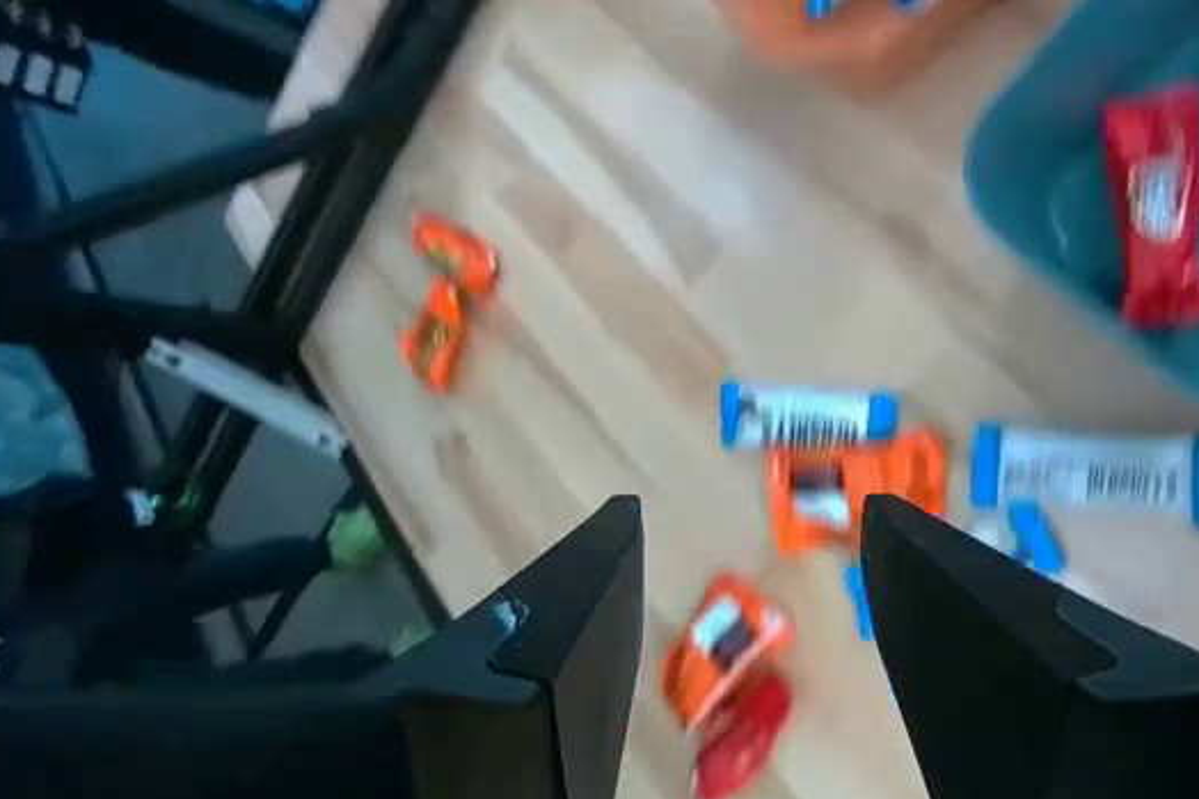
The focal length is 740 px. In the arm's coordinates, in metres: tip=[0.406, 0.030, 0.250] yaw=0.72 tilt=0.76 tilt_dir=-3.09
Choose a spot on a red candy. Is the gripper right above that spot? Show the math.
Red candy: at (1149, 124)
Going straight down, the gripper lands at: (1076, 494)
Gap right in the picture ~ 0.033 m
Gap up in the picture ~ 0.142 m
Picture right, in the arm's axes = (cos(yaw), sin(yaw)) = (cos(0.72), sin(0.72)) = (0.752, 0.659)
Picture up, in the arm's axes = (-sin(yaw), cos(yaw)) = (-0.659, 0.752)
Move = gap right * picture right + gap up * picture up = 0.033 * (0.752, 0.659) + 0.142 * (-0.659, 0.752) = (-0.069, 0.129) m
Goal = tip + move = (0.406, 0.030) + (-0.069, 0.129) = (0.337, 0.159) m
Distance to move = sqrt((-0.069)**2 + 0.129**2) = 0.146 m
Lined up (within 0.02 m)? 0.146 >= 0.02, so no
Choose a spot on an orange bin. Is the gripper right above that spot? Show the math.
Orange bin: at (866, 46)
Going straight down, the gripper lands at: (1076, 494)
Gap right in the picture ~ -0.062 m
Gap up in the picture ~ 0.183 m
Picture right, in the arm's axes = (cos(yaw), sin(yaw)) = (cos(0.72), sin(0.72)) = (0.752, 0.659)
Picture up, in the arm's axes = (-sin(yaw), cos(yaw)) = (-0.659, 0.752)
Move = gap right * picture right + gap up * picture up = -0.062 * (0.752, 0.659) + 0.183 * (-0.659, 0.752) = (-0.167, 0.097) m
Goal = tip + move = (0.406, 0.030) + (-0.167, 0.097) = (0.239, 0.127) m
Distance to move = sqrt((-0.167)**2 + 0.097**2) = 0.193 m
Lined up (within 0.02 m)? 0.193 >= 0.02, so no
